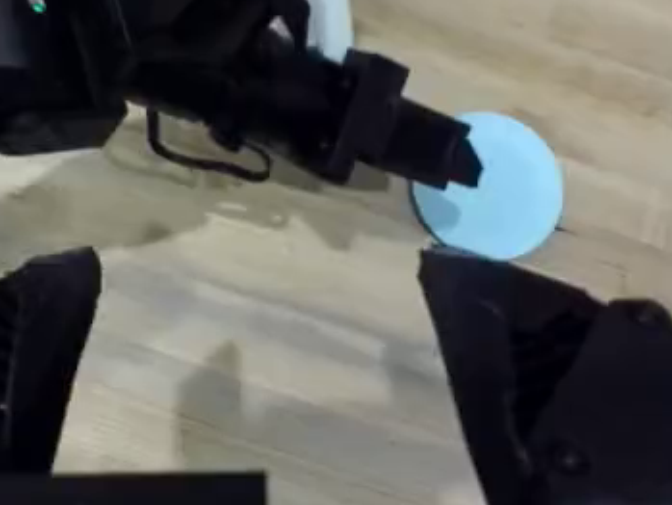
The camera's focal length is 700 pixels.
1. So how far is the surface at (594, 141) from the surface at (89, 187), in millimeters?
My estimate is 390mm.
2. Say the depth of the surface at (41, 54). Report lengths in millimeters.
I'd estimate 277mm.
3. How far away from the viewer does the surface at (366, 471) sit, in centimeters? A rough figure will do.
I'd estimate 50cm.
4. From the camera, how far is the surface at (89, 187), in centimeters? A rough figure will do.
Looks like 50cm.
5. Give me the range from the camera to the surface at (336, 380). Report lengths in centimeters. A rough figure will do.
The surface at (336, 380) sits about 51cm away.
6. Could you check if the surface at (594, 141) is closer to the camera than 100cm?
Yes
